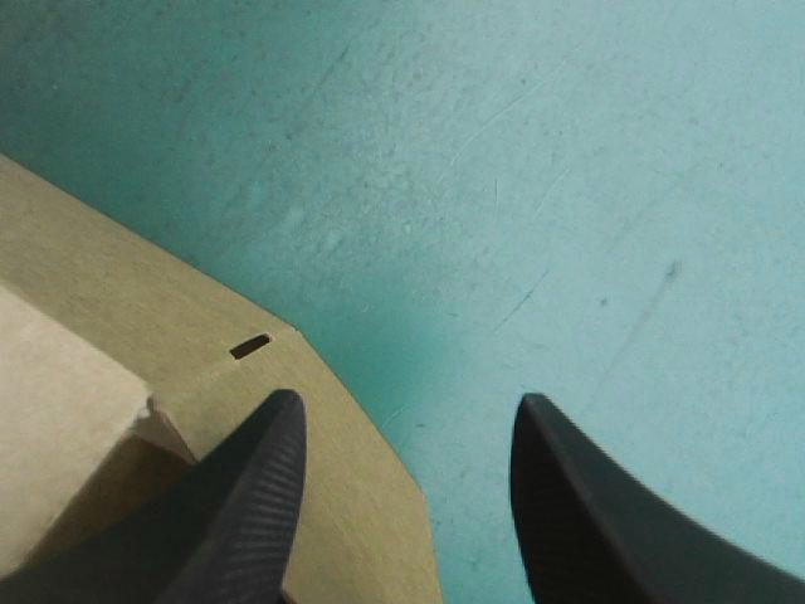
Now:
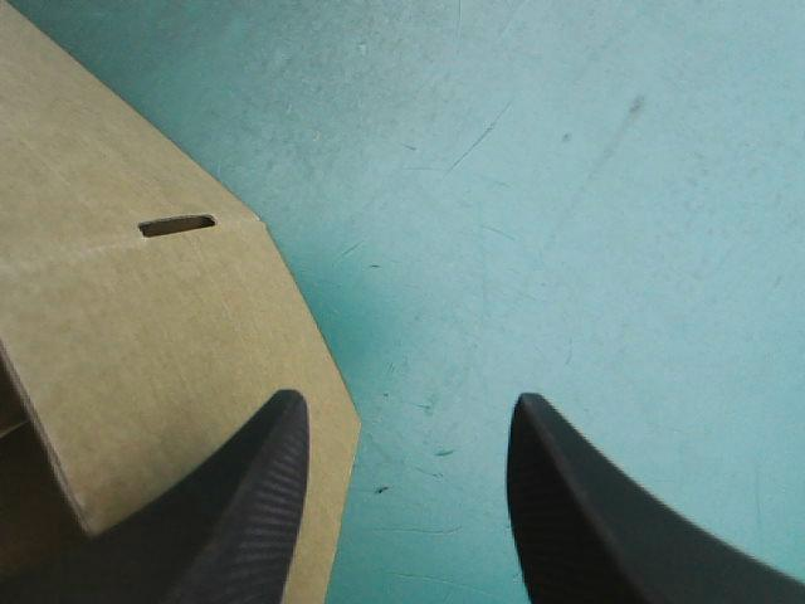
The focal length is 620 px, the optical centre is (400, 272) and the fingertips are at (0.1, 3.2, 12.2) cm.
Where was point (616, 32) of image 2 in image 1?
[649, 202]
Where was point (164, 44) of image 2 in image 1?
[230, 232]
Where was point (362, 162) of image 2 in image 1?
[407, 330]
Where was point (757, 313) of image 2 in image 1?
out of view
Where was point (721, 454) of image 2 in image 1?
out of view
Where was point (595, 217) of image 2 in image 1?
[636, 377]
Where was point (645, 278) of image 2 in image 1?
[689, 437]
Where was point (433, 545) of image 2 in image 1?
out of view
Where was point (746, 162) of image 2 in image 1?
[787, 322]
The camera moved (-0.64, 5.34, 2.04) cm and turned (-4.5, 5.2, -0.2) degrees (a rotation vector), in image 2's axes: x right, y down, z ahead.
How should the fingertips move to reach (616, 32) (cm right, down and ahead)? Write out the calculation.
Same point in image 1: (649, 202)
Lens distortion: small
With the camera's turn undone = (649, 202) rotated by (4.5, -5.2, 0.2) degrees = (589, 156)
Parallax in y = 156 − 32 = 124 px
Pixels from centre = 156 − 272 = -116 px
Depth = (focal length × move down − pixels from centre × move ahead) / parallax = (620 × 5.34 − (-116) × 2.04) / 124 = (3310.8 − (-236.64)) / 124 = 3547.44 / 124 = 28.6 cm
Right of the camera = (x − centre x) × depth / focal length = (616 − 400) × 28.6 / 620 = 10.0 cm
Down from the camera = (y − centre y) × depth / focal length = (32 − 272) × 28.6 / 620 = -11.1 cm
Offset = (right, down, depth) − fingertips = (10.0, -11.1, 28.6) − (0.1, 3.2, 12.2) = (9.9, -14.3, 16.4) cm
Between the fingers? no
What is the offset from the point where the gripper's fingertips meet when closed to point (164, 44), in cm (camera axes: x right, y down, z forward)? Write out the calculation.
Same point in image 1: (230, 232)
Lens distortion: small
With the camera's turn undone = (230, 232) rotated by (4.5, -5.2, 0.2) degrees = (166, 180)
Parallax in y = 180 − 44 = 136 px
Pixels from centre = 180 − 272 = -92 px
Depth = (focal length × move down − pixels from centre × move ahead) / parallax = (620 × 5.34 − (-92) × 2.04) / 136 = (3310.8 − (-187.68)) / 136 = 3498.48 / 136 = 25.7 cm
Right of the camera = (x − centre x) × depth / focal length = (164 − 400) × 25.7 / 620 = -9.8 cm
Down from the camera = (y − centre y) × depth / focal length = (44 − 272) × 25.7 / 620 = -9.5 cm
Offset = (right, down, depth) − fingertips = (-9.8, -9.5, 25.7) − (0.1, 3.2, 12.2) = (-9.9, -12.7, 13.5) cm
Between the fingers? no
